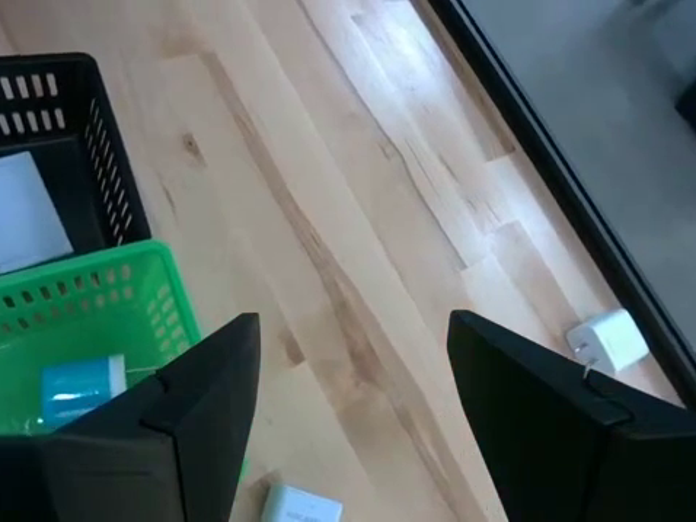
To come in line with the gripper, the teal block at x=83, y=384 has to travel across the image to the right.
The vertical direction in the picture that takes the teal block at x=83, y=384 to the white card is up.
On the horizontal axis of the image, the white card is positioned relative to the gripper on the left.
